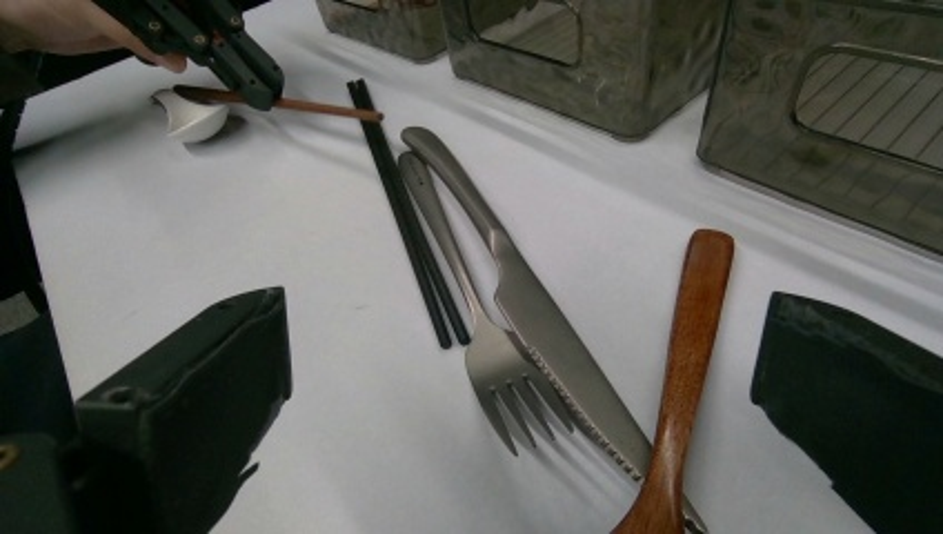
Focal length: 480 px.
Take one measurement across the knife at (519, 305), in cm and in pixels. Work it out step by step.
Real size ~ 1.8 cm
Edges: (506, 315), (543, 290)
Apparent size = sqrt((543 - 506)**2 + (315 - 290)**2) = 45 px
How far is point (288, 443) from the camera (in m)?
0.167
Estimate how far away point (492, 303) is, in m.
0.190
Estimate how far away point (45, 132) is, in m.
0.402
